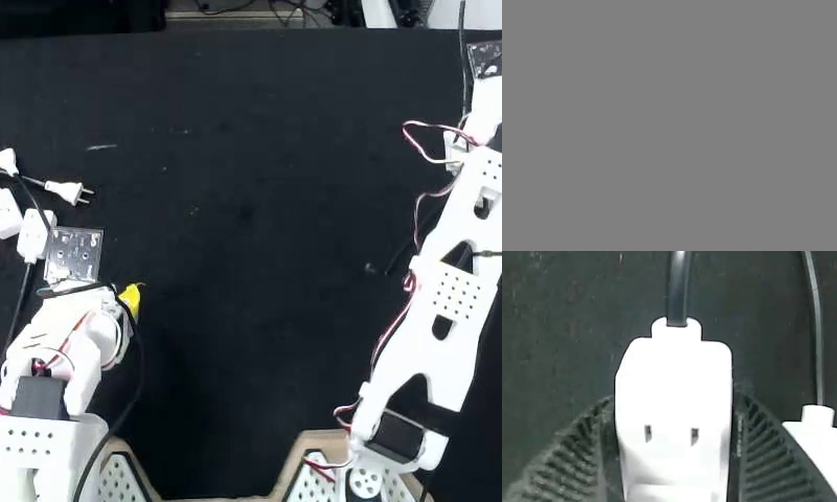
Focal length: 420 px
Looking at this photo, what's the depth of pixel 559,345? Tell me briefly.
Maybe 15.1cm.
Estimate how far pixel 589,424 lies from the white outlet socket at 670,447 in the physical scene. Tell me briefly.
Around 2.2cm.
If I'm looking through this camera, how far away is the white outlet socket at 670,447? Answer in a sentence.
It's 11.4cm away.
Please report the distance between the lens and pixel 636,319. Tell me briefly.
15.5cm, roughly.
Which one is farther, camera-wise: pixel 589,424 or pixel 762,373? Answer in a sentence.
Pixel 762,373 lies farther out.
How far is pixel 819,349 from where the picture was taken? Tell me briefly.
16.5cm or so.
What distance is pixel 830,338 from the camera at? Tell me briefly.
Looks like 16.6cm.
